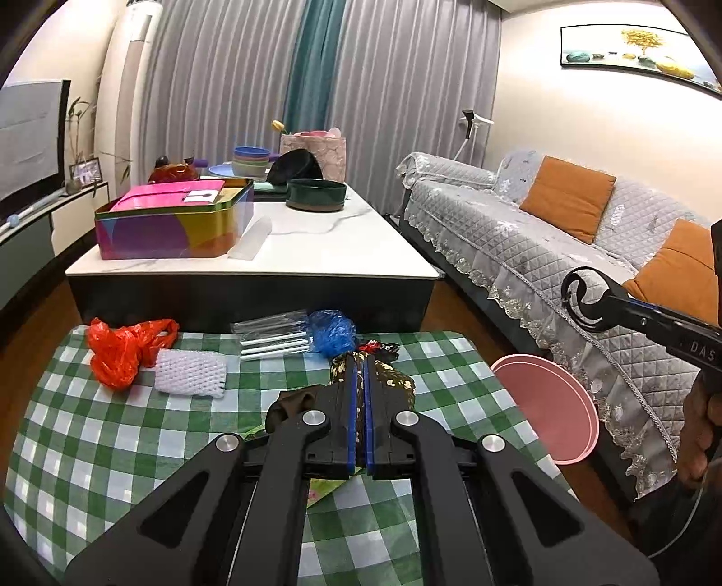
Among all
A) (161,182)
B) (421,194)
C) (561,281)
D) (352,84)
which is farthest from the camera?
(352,84)

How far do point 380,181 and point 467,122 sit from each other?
925 mm

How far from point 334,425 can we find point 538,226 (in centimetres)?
125.6

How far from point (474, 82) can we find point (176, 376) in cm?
273.1

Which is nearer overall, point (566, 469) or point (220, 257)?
point (220, 257)

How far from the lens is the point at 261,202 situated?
2.044ft

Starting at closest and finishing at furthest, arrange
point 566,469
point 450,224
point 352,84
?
1. point 566,469
2. point 450,224
3. point 352,84

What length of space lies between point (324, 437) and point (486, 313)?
1062 mm

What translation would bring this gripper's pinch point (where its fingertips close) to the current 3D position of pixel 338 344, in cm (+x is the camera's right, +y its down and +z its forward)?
(-2.8, 2.8, 20.8)

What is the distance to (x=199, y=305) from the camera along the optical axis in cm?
32.4

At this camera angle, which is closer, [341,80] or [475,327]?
[475,327]

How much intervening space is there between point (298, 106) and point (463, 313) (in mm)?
1733

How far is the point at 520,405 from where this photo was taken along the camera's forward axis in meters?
0.493

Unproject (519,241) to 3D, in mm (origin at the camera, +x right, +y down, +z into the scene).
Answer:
(533, -179, 821)

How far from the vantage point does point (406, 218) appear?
5.636ft

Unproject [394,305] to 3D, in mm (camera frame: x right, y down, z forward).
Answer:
(47, 17, 396)

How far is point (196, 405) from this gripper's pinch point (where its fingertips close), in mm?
234

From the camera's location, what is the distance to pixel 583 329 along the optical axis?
1.858 ft

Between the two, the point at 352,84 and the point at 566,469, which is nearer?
the point at 566,469

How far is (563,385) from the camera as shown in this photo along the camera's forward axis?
0.424 metres

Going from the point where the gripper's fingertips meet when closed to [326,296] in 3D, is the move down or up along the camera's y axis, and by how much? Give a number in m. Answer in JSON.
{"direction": "up", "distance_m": 0.032}

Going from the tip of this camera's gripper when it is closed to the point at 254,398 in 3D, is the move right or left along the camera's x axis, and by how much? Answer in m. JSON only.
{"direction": "left", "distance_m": 0.120}

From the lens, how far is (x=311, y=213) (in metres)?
0.576

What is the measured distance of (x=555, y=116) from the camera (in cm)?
122.6

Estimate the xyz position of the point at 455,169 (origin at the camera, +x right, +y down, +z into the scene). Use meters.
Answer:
(0.631, -0.836, 1.649)

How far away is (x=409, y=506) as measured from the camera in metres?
0.197

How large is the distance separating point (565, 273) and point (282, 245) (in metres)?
0.741
